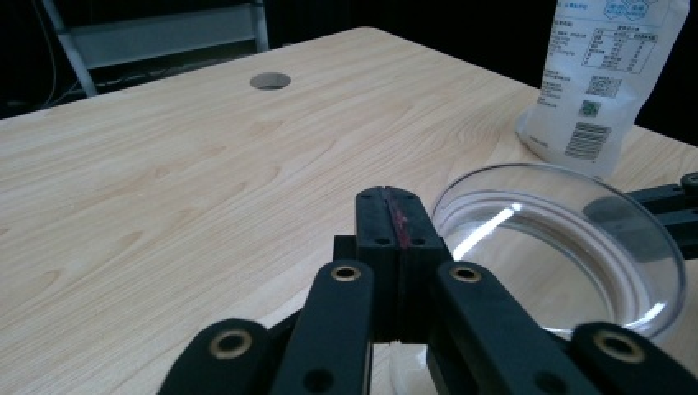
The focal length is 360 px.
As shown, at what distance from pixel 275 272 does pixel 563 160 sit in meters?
0.266

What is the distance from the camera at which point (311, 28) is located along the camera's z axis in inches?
69.81

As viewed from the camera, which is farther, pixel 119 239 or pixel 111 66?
pixel 111 66

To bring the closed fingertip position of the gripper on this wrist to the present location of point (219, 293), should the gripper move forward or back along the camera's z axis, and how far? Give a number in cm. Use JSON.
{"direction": "forward", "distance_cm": 10.4}

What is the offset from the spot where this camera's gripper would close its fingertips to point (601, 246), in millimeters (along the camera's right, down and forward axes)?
(76, 9, 7)

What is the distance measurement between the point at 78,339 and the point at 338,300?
20.5 cm

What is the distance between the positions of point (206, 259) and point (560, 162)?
30.5cm

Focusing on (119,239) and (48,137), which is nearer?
(119,239)

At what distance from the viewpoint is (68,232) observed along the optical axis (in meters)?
0.248

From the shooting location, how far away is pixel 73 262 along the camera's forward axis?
23.1cm

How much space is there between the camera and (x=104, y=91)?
139.8 cm

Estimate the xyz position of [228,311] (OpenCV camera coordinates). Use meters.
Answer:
(-0.071, 0.067, 0.209)

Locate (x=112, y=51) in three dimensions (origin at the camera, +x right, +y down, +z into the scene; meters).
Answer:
(-0.896, -0.554, 1.341)

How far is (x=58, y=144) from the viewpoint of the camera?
324 millimetres

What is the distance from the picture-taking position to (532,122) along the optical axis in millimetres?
324

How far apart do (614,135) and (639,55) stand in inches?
2.43

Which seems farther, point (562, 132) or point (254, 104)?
point (254, 104)

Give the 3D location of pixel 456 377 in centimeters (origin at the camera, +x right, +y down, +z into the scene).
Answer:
(1.9, 3.2, 6.4)

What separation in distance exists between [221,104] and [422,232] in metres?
0.359

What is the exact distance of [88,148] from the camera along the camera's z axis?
1.051 ft

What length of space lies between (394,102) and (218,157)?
0.666ft

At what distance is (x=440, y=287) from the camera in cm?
6.9

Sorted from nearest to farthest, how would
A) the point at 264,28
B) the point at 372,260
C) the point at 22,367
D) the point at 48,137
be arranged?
the point at 372,260 → the point at 22,367 → the point at 48,137 → the point at 264,28

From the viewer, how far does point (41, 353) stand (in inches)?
7.40

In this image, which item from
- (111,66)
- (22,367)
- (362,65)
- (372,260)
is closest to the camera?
(372,260)

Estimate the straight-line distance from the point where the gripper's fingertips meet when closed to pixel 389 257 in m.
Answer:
0.035

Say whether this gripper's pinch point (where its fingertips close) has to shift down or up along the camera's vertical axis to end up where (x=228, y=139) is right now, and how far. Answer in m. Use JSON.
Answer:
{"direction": "up", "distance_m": 0.064}
